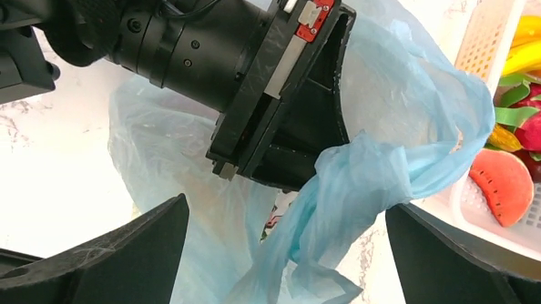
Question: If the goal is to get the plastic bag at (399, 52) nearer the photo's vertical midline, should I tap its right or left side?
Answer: Right

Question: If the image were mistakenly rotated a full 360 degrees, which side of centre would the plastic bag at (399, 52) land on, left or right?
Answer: Right

